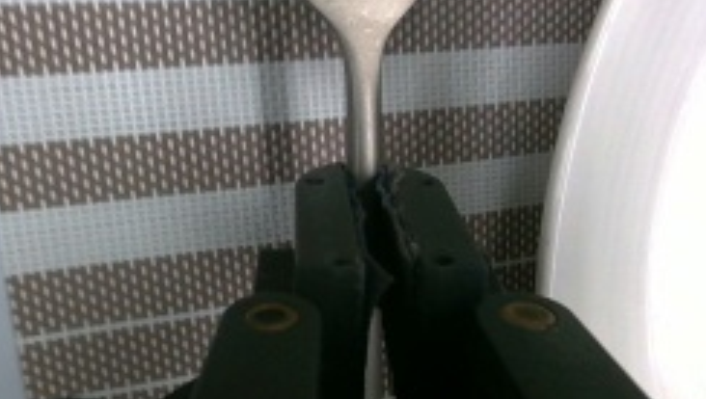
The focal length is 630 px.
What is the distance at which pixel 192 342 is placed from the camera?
0.120 meters

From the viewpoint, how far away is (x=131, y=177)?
110 millimetres

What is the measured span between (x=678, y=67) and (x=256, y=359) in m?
0.086

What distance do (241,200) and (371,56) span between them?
0.044 m

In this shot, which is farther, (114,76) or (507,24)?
(507,24)

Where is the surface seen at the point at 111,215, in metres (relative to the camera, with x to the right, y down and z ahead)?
(-0.043, 0.003, 0.110)

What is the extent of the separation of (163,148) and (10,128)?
2.5 cm

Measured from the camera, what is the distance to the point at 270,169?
0.387 ft

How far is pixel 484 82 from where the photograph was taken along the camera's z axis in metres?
0.128

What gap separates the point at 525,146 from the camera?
0.440 feet

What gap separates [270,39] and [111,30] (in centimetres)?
2.8

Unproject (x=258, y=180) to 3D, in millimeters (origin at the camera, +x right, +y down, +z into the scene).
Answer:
(-18, -4, 118)

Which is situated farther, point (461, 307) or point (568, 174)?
point (568, 174)

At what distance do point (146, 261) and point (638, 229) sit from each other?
0.087m

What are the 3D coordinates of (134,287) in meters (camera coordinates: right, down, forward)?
(-0.040, 0.016, 0.114)

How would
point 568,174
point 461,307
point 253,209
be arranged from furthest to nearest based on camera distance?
1. point 253,209
2. point 568,174
3. point 461,307

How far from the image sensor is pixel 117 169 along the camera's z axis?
0.108m

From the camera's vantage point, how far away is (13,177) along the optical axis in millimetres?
103

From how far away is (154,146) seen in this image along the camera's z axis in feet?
0.361

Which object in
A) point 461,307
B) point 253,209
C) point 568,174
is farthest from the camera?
point 253,209

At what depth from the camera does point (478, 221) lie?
13.4 cm

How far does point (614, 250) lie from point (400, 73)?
4.9 cm

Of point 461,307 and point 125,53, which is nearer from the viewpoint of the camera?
point 461,307
